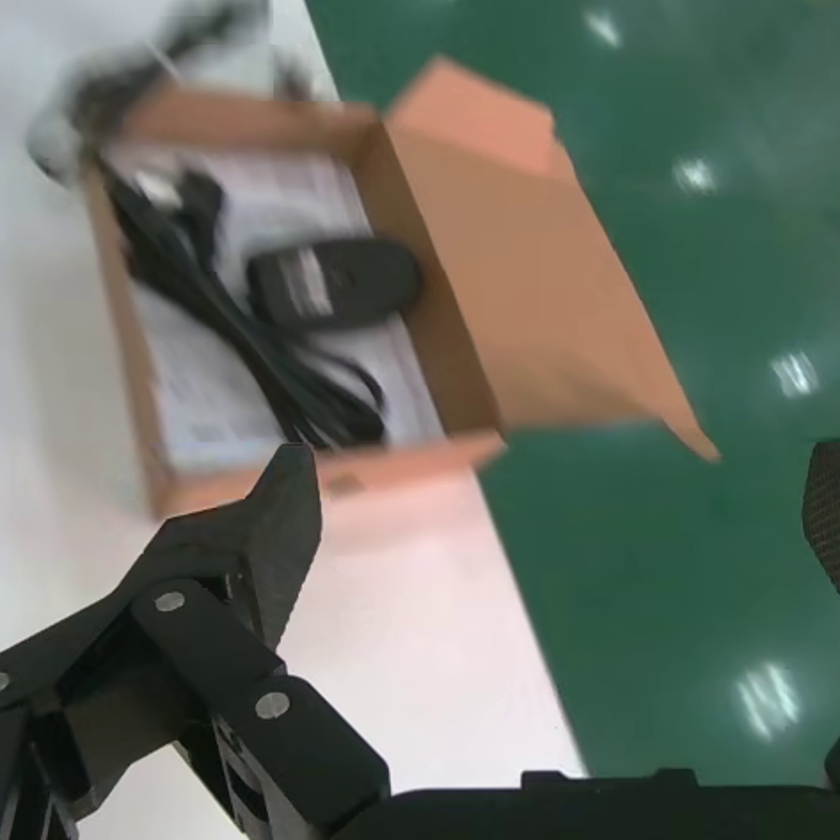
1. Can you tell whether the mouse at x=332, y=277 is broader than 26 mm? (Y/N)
Y.
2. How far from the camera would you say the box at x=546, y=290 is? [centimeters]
50.2
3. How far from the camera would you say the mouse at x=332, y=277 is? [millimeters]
421
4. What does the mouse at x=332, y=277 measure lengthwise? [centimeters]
9.6
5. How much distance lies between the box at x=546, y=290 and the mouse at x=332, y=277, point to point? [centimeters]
14.4
